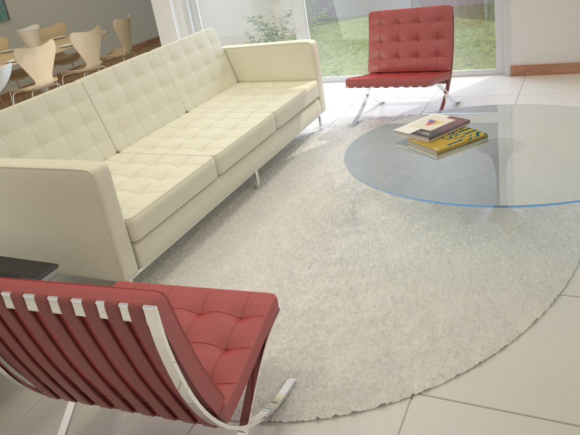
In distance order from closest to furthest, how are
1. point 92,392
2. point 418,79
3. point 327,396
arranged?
point 92,392 → point 327,396 → point 418,79

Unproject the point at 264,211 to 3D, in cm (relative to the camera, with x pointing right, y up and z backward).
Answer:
(-16, 4, -366)

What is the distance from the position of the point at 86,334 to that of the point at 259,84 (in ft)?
11.4

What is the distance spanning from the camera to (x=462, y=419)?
2023mm

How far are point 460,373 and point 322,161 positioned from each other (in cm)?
229

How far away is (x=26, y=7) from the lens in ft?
27.5

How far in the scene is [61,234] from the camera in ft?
9.41

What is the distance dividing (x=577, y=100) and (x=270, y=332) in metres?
3.60

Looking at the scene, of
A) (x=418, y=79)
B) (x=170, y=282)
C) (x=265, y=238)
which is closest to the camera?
(x=170, y=282)

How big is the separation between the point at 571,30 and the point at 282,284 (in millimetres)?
3753

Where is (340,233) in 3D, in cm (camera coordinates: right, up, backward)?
(27, -8, -324)

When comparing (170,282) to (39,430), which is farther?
(170,282)

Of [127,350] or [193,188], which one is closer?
[127,350]

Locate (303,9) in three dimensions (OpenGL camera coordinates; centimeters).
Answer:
(14, 213, -598)

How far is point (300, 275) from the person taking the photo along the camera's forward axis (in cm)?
294

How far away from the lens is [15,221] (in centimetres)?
298

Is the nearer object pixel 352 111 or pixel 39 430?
pixel 39 430

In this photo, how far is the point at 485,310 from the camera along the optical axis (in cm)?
249

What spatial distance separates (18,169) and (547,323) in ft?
7.88

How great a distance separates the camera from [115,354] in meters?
1.60

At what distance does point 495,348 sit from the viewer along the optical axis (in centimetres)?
229

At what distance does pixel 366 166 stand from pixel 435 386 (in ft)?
3.92

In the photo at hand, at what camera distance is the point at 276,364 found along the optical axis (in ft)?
7.85
